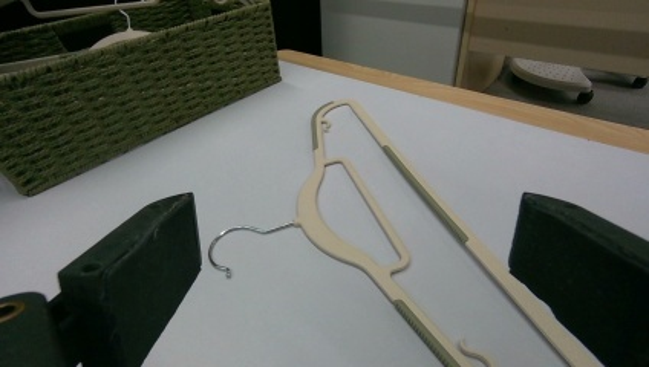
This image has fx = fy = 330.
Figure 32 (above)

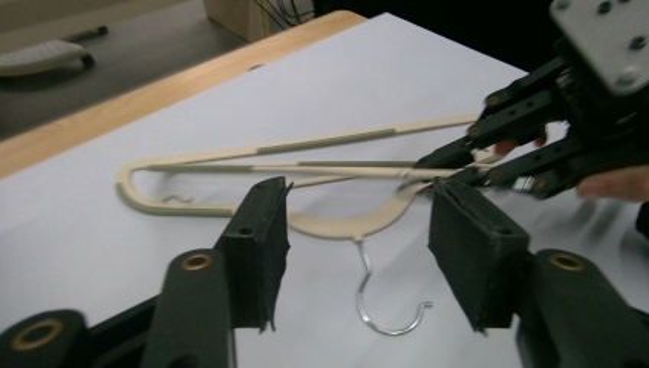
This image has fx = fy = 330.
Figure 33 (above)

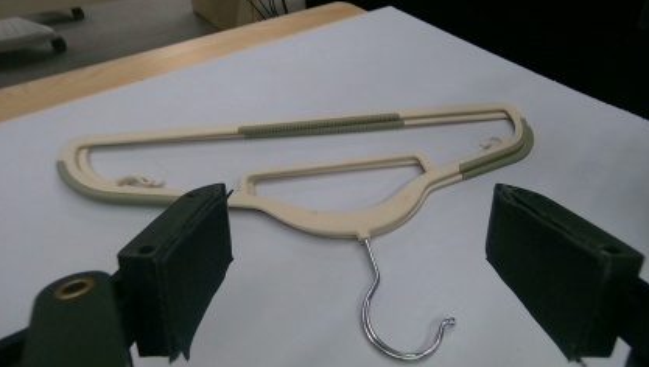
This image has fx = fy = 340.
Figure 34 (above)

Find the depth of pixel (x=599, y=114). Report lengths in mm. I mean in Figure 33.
Pixel (x=599, y=114) sits about 170mm away.
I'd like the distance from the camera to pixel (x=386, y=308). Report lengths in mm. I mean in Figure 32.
It's about 226mm away.
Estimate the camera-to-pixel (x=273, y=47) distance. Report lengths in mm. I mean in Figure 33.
526mm from the camera.
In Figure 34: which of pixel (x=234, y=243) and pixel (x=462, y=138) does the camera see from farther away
The farther one is pixel (x=462, y=138).
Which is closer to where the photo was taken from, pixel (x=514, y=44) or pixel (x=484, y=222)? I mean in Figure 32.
That's pixel (x=484, y=222).
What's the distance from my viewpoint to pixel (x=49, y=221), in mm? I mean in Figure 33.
286mm or so.
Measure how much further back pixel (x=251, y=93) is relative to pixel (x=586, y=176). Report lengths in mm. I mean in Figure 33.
About 236mm further away.
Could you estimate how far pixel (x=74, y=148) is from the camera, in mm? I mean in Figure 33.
Roughly 346mm from the viewpoint.
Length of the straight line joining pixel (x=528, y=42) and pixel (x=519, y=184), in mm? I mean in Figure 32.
Around 1227mm.
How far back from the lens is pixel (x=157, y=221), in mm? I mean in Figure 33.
About 287mm.
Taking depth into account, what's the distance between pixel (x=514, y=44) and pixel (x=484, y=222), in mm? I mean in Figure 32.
Roughly 1300mm.
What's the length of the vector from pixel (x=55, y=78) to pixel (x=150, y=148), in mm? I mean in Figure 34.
They're about 195mm apart.
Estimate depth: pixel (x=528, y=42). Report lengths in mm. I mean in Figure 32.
Looks like 1243mm.
